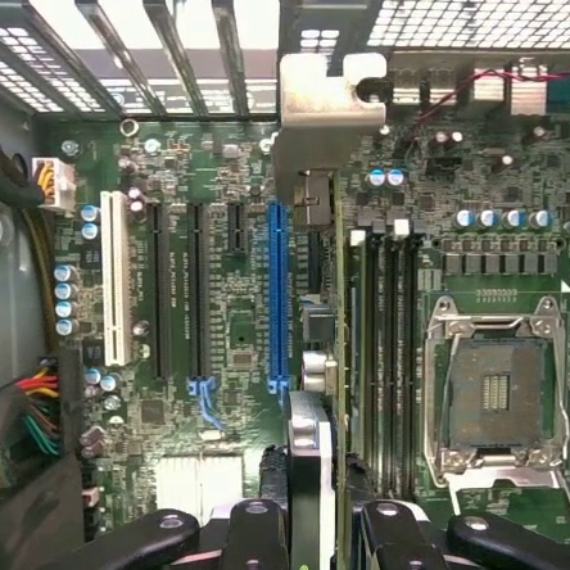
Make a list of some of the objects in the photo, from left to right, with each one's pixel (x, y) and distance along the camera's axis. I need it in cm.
white PCI slot: [114, 238], 24.8 cm
black PCIe slot: [157, 218], 25.1 cm
black PCIe slot: [198, 267], 25.8 cm
black RAM slot: [236, 212], 25.3 cm
blue PCIe slot: [277, 381], 25.6 cm
black PCIe slot: [367, 284], 26.2 cm
black PCIe slot: [392, 249], 25.9 cm
black PCIe slot: [407, 329], 26.4 cm

